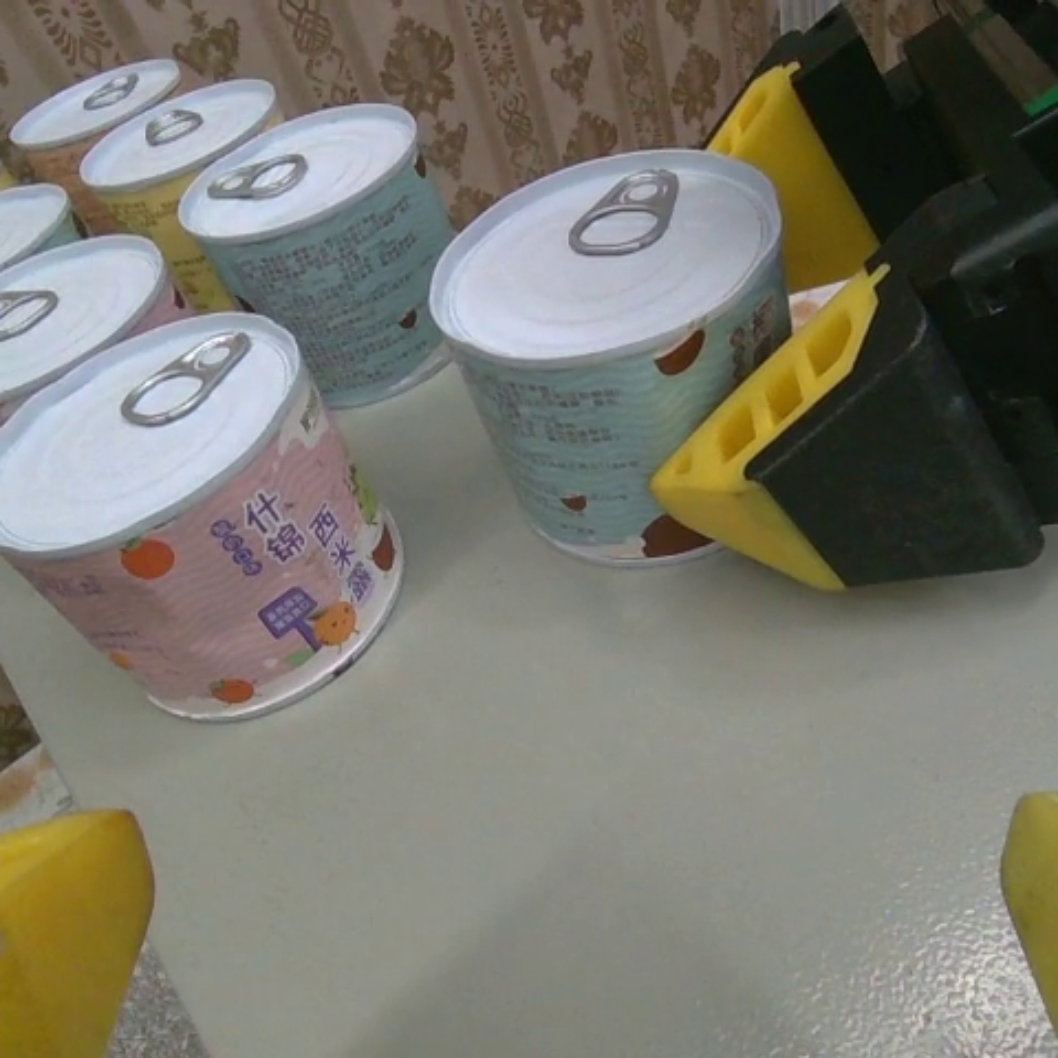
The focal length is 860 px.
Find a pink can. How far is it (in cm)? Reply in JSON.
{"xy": [177, 519], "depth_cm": 16.0}
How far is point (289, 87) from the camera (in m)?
0.605
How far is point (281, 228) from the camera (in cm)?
22.8
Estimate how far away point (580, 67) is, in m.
0.747
